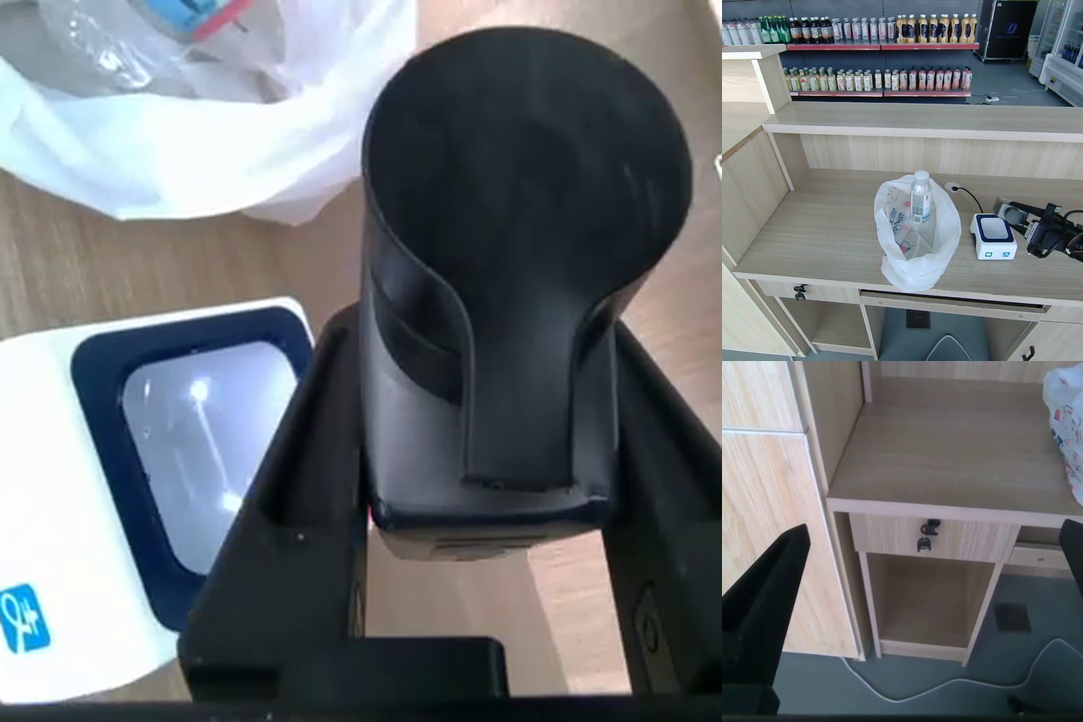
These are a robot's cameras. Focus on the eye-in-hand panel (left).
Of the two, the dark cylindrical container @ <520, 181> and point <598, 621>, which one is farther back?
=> Point <598, 621>
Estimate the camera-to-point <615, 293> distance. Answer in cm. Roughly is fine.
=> 6 centimetres
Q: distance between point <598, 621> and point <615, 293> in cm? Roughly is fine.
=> 46 centimetres
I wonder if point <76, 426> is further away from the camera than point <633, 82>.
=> Yes
